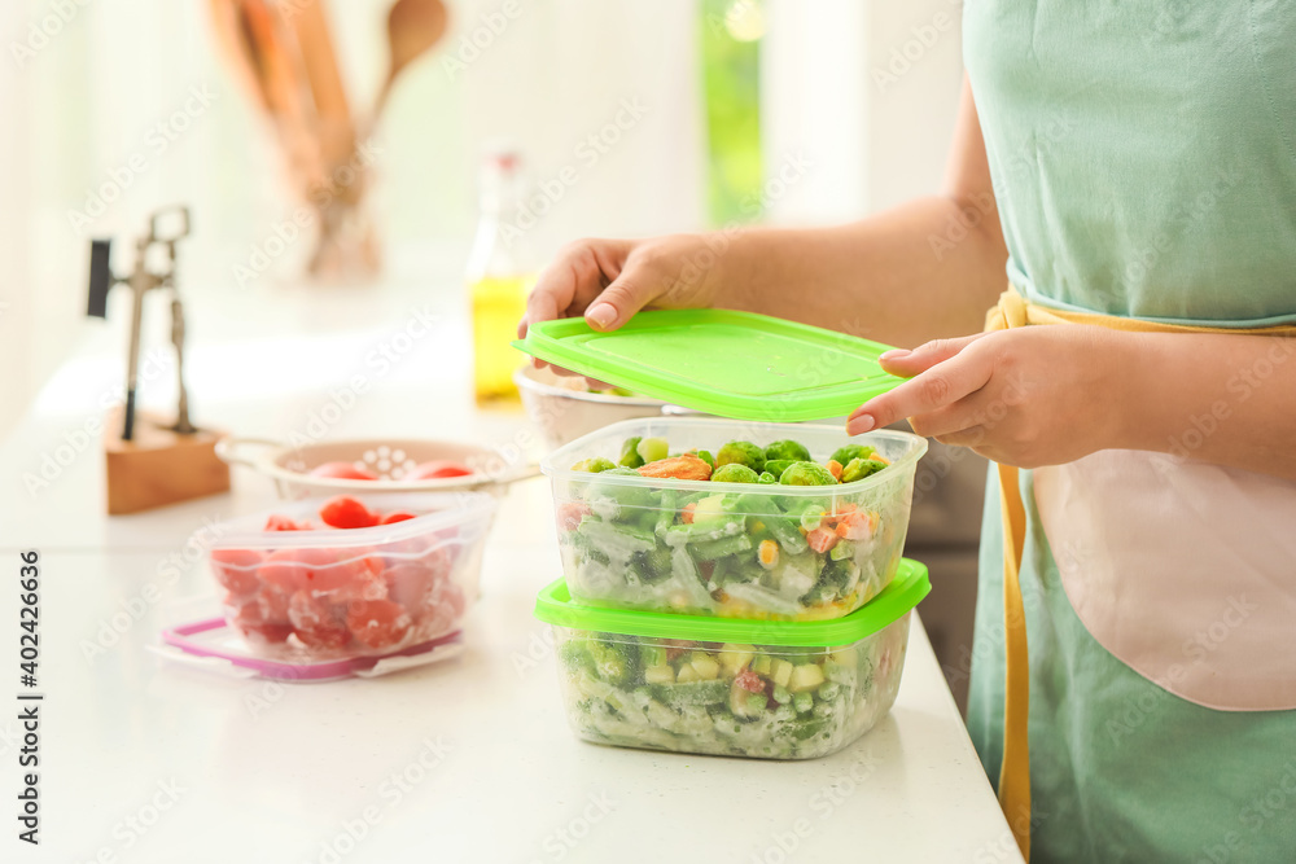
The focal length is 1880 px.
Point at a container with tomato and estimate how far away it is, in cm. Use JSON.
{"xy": [353, 573], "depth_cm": 109.4}
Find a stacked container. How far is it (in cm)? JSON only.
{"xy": [731, 592], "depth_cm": 96.5}
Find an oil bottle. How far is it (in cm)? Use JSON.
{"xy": [497, 276], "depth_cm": 177.9}
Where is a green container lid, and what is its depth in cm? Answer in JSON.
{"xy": [723, 360], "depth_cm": 102.0}
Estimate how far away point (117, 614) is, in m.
1.21
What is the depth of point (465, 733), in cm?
104.5
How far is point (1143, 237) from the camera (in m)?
1.05
